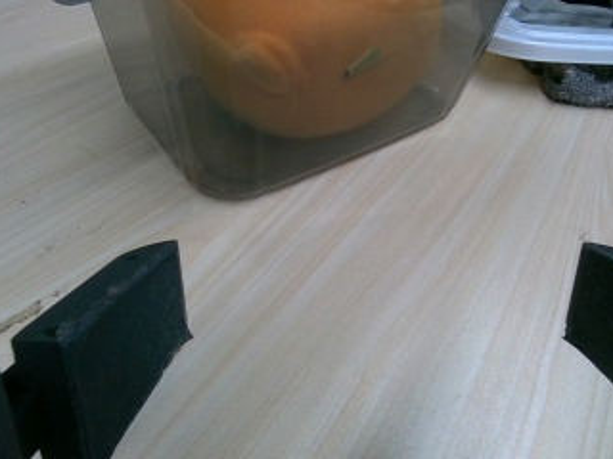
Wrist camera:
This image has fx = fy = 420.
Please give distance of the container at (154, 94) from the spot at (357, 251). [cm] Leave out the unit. 11.9
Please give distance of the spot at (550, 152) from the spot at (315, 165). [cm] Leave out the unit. 17.0
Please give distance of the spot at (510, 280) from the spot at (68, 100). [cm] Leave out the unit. 27.3
